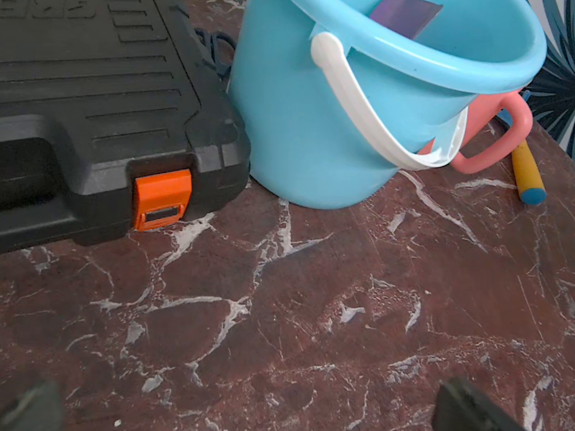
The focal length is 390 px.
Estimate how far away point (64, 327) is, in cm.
24.8
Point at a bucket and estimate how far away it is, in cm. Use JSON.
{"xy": [347, 94], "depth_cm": 20.9}
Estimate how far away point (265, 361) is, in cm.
27.3
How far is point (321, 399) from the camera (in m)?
0.270
